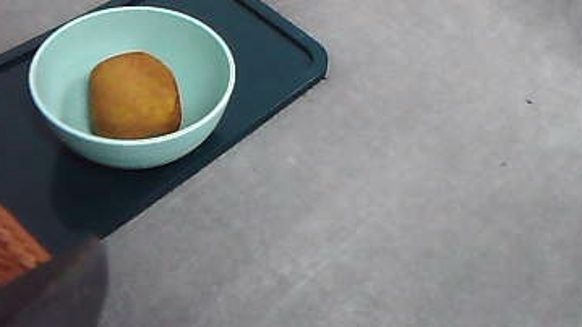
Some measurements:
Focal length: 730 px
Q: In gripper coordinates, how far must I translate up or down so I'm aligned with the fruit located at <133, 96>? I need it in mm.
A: 101 mm down
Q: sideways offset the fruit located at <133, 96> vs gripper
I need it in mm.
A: 156 mm left
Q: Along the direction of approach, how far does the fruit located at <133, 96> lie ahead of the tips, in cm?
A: 32.4 cm
